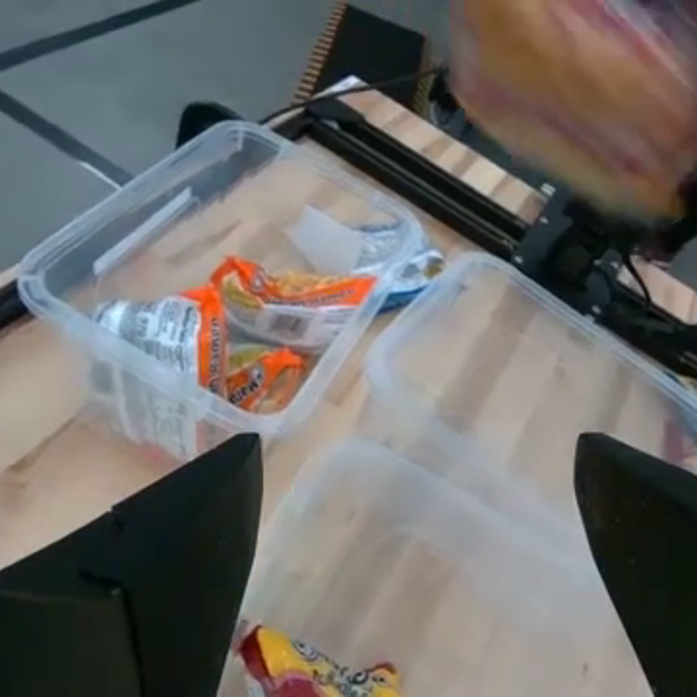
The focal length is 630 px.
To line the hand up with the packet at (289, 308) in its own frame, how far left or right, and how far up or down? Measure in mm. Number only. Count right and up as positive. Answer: -67, -74
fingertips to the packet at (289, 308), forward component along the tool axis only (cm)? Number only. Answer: 36.2
